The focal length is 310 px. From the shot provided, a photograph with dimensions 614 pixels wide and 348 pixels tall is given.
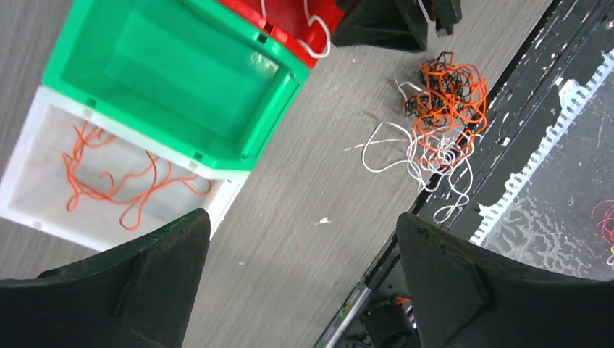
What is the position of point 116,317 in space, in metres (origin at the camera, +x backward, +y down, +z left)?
(-0.076, 0.035, 0.047)

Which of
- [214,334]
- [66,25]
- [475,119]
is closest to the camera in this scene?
[66,25]

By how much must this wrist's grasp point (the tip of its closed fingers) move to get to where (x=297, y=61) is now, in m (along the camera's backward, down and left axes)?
(-0.134, -0.121, 0.006)

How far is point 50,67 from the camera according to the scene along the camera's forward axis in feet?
0.749

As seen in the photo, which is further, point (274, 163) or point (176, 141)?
point (274, 163)

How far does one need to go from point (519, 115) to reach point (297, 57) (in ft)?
1.034

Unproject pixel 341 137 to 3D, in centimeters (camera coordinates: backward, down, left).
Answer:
(-37.3, -4.6, -4.1)

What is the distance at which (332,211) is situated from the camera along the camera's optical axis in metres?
0.406

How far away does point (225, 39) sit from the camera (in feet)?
1.020

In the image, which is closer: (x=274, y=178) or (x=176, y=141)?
(x=176, y=141)

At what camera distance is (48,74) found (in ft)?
0.753

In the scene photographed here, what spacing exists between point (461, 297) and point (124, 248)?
0.100 meters

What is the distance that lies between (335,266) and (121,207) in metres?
0.280

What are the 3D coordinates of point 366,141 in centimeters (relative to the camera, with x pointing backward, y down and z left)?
(-38.0, -4.2, -7.2)

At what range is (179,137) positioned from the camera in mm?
270

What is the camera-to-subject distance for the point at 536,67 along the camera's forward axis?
38.5 centimetres

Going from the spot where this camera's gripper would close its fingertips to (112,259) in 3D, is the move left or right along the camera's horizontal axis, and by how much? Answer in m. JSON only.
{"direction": "left", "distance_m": 0.051}

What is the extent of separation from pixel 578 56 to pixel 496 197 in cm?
20.1

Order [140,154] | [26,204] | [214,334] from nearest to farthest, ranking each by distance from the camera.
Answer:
1. [26,204]
2. [140,154]
3. [214,334]

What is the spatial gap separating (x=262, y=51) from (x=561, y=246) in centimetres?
55.0

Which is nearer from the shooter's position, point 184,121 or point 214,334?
point 184,121

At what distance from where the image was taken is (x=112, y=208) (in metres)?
0.328

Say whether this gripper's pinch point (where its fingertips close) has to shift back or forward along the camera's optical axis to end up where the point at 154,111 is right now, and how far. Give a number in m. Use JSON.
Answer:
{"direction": "forward", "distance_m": 0.144}

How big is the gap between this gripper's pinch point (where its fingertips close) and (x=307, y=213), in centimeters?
25.3

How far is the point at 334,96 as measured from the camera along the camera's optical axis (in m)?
0.354

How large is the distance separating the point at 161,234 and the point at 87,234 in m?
0.234

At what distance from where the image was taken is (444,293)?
3.77 inches
